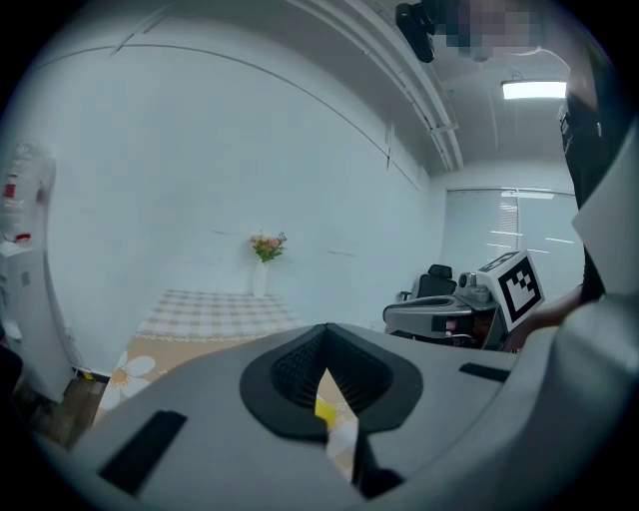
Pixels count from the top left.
Which is the more distant of the spot at (431,169) and the spot at (391,238)? The spot at (431,169)
Which one is less deep in the scene, the spot at (384,254) or the spot at (457,267)? The spot at (384,254)
Is the spot at (440,198) farther from the camera than the spot at (384,255), or is it the other way around? The spot at (440,198)
How far away does the spot at (422,244) sit from the point where this was shot in m? Approx. 2.12 m
